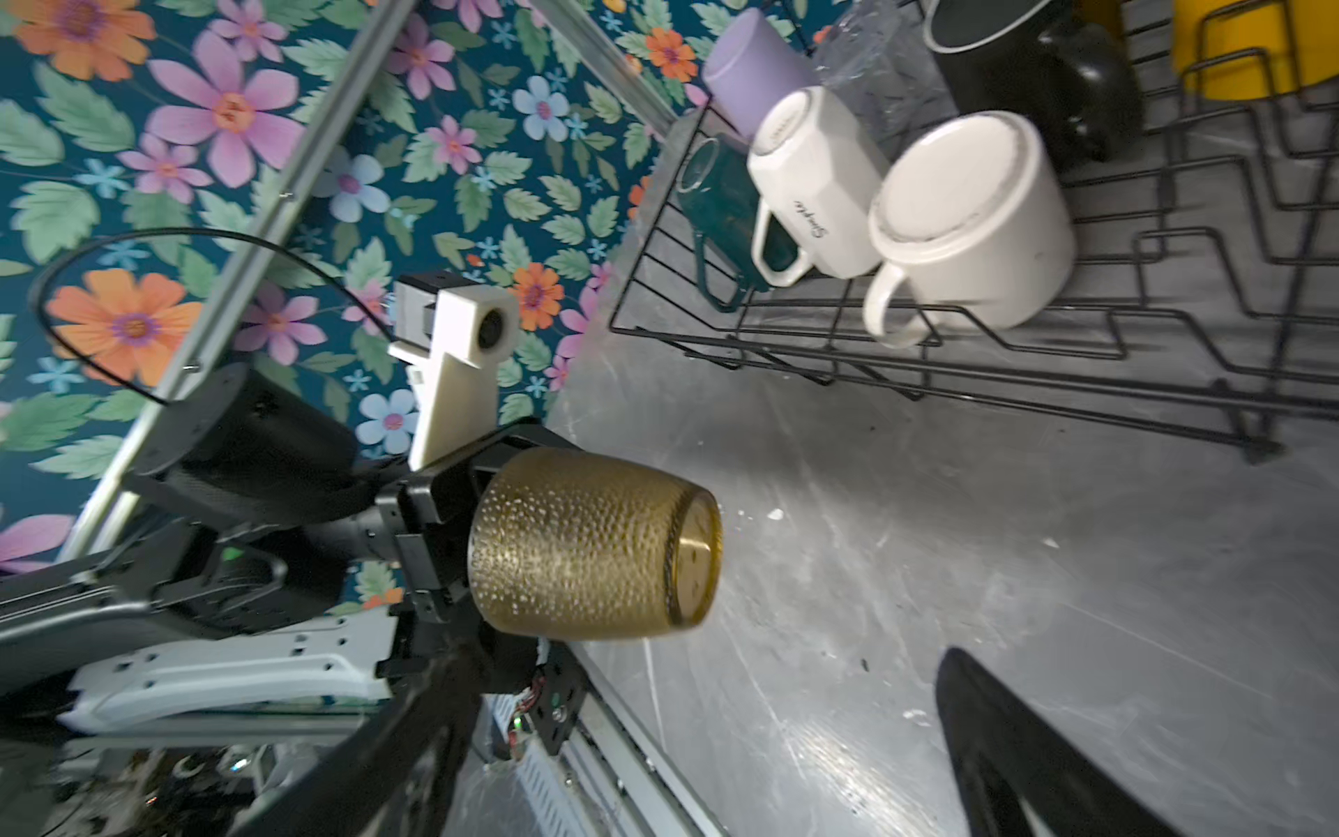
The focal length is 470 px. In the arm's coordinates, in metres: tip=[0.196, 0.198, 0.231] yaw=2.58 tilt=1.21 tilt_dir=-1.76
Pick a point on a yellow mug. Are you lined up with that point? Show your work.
Yellow mug: pixel (1234, 82)
Where the gripper would land, going straight down: (1010, 708)
Error right in the image ≈ 0.188 m
Error up in the image ≈ 0.229 m
Image right, in the arm's axes = (cos(yaw), sin(yaw)) = (cos(2.58), sin(2.58)) = (-0.846, 0.533)
Image up, in the arm's axes = (-sin(yaw), cos(yaw)) = (-0.533, -0.846)
Move = error right * image right + error up * image up = 0.188 * (-0.846, 0.533) + 0.229 * (-0.533, -0.846) = (-0.281, -0.094) m
New position = tip + move = (0.196, 0.198) + (-0.281, -0.094) = (-0.085, 0.104) m
Distance to move = sqrt((-0.281)^2 + (-0.094)^2) = 0.296 m
Lined up (within 0.02 m)? 0.296 >= 0.02, so no
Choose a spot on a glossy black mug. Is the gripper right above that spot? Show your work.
Glossy black mug: pixel (1020, 59)
Where the gripper would land, going straight down: (1010, 708)
Error right in the image ≈ 0.118 m
Error up in the image ≈ 0.249 m
Image right, in the arm's axes = (cos(yaw), sin(yaw)) = (cos(2.58), sin(2.58)) = (-0.846, 0.533)
Image up, in the arm's axes = (-sin(yaw), cos(yaw)) = (-0.533, -0.846)
Move = error right * image right + error up * image up = 0.118 * (-0.846, 0.533) + 0.249 * (-0.533, -0.846) = (-0.233, -0.148) m
New position = tip + move = (0.196, 0.198) + (-0.233, -0.148) = (-0.037, 0.050) m
Distance to move = sqrt((-0.233)^2 + (-0.148)^2) = 0.276 m
Lined up (within 0.02 m)? 0.276 >= 0.02, so no
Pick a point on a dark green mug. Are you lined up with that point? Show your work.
Dark green mug: pixel (718, 196)
Where the gripper would land, going straight down: (1010, 708)
Error right in the image ≈ -0.061 m
Error up in the image ≈ 0.311 m
Image right, in the arm's axes = (cos(yaw), sin(yaw)) = (cos(2.58), sin(2.58)) = (-0.846, 0.533)
Image up, in the arm's axes = (-sin(yaw), cos(yaw)) = (-0.533, -0.846)
Move = error right * image right + error up * image up = -0.061 * (-0.846, 0.533) + 0.311 * (-0.533, -0.846) = (-0.114, -0.296) m
New position = tip + move = (0.196, 0.198) + (-0.114, -0.296) = (0.082, -0.098) m
Distance to move = sqrt((-0.114)^2 + (-0.296)^2) = 0.317 m
Lined up (within 0.02 m)? 0.317 >= 0.02, so no
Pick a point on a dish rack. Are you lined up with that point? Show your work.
Dish rack: pixel (1183, 341)
Where the gripper would land, going straight down: (1010, 708)
Error right in the image ≈ 0.128 m
Error up in the image ≈ 0.142 m
Image right, in the arm's axes = (cos(yaw), sin(yaw)) = (cos(2.58), sin(2.58)) = (-0.846, 0.533)
Image up, in the arm's axes = (-sin(yaw), cos(yaw)) = (-0.533, -0.846)
Move = error right * image right + error up * image up = 0.128 * (-0.846, 0.533) + 0.142 * (-0.533, -0.846) = (-0.184, -0.052) m
New position = tip + move = (0.196, 0.198) + (-0.184, -0.052) = (0.012, 0.146) m
Distance to move = sqrt((-0.184)^2 + (-0.052)^2) = 0.191 m
Lined up (within 0.02 m)? 0.191 >= 0.02, so no
